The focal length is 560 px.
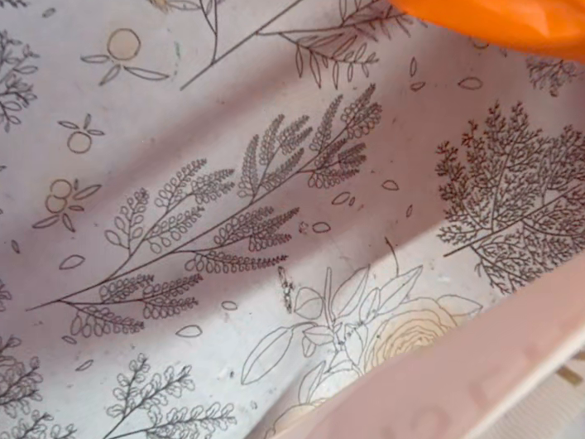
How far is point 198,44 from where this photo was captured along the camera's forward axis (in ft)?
0.51

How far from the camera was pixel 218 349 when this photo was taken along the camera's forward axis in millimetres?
165

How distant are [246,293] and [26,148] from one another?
7.0 centimetres

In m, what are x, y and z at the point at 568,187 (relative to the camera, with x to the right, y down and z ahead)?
(0.093, -0.010, 0.181)

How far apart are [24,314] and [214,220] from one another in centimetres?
5.6

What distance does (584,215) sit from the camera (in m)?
0.18

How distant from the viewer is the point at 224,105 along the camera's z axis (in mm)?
159

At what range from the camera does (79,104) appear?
0.15 m

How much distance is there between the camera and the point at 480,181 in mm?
175

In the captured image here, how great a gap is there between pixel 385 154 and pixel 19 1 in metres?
0.11

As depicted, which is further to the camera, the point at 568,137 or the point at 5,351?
the point at 568,137

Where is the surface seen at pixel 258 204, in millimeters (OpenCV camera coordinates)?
(-10, -4, 163)

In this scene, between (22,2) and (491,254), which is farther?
(491,254)

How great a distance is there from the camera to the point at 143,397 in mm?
162

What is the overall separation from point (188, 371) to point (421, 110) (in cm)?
10.1

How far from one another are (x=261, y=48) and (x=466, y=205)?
0.08m

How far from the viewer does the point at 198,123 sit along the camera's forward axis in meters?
0.16

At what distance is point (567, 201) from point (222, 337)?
0.393 feet

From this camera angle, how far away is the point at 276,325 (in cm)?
16.7

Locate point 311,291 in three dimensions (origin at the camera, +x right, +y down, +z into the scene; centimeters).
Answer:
(0.6, 2.0, 16.8)

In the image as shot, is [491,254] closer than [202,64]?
No
